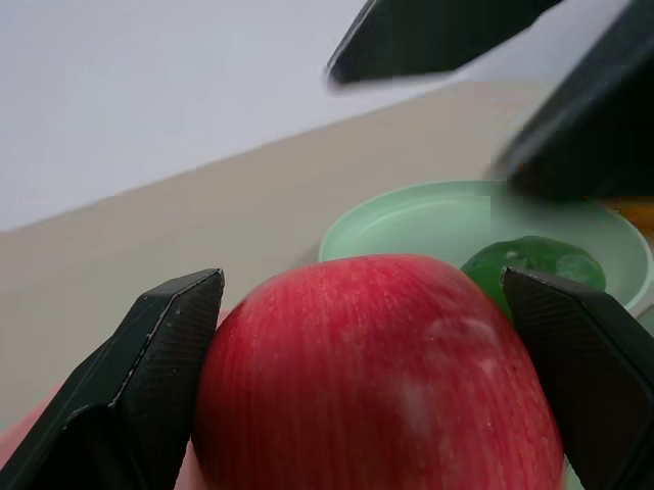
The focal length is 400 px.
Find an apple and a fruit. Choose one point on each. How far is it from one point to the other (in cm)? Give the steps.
Apple: at (362, 373), depth ≈ 6.6 cm
Fruit: at (539, 254), depth ≈ 20.2 cm
Gap in the image plane ≈ 10.3 cm
Depth gap = 20.2 - 6.6 = 13.6 cm
Total distance = √(gap in the image plane² + depth gap²) = √(10.3² + 13.6²) = 17.1 cm
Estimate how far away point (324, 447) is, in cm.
6.2
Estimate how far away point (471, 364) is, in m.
0.068
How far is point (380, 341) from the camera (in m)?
0.069
